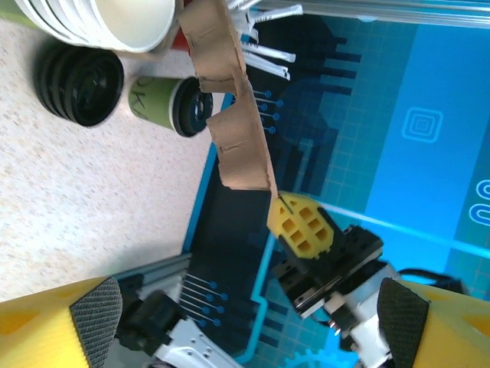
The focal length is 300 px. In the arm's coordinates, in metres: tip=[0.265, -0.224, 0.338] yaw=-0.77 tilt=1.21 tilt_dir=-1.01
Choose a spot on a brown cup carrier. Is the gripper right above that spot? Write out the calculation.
Brown cup carrier: pixel (207, 24)
Going straight down, the gripper lands: left of the picture
Gap right in the picture: about 0.202 m
Gap up in the picture: about 0.029 m
Picture right, in the arm's axes = (cos(yaw), sin(yaw)) = (cos(-0.77), sin(-0.77)) = (0.718, -0.696)
Picture up, in the arm's axes = (-sin(yaw), cos(yaw)) = (0.696, 0.718)
Move = gap right * picture right + gap up * picture up = 0.202 * (0.718, -0.696) + 0.029 * (0.696, 0.718) = (0.165, -0.120) m
Target = tip + move = (0.265, -0.224) + (0.165, -0.120) = (0.430, -0.344) m
Length of the move = sqrt(0.165^2 + (-0.120)^2) = 0.204 m
Lined up (within 0.02 m)? 0.204 >= 0.02, so no
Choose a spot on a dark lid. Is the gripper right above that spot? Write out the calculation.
Dark lid: pixel (193, 103)
Going straight down, the gripper lands: left of the picture
Gap right in the picture: about 0.286 m
Gap up in the picture: about -0.093 m
Picture right, in the arm's axes = (cos(yaw), sin(yaw)) = (cos(-0.77), sin(-0.77)) = (0.718, -0.696)
Picture up, in the arm's axes = (-sin(yaw), cos(yaw)) = (0.696, 0.718)
Move = gap right * picture right + gap up * picture up = 0.286 * (0.718, -0.696) + (-0.093) * (0.696, 0.718) = (0.141, -0.266) m
Target = tip + move = (0.265, -0.224) + (0.141, -0.266) = (0.406, -0.490) m
Length of the move = sqrt(0.141^2 + (-0.266)^2) = 0.301 m
Lined up (within 0.02 m)? 0.301 >= 0.02, so no
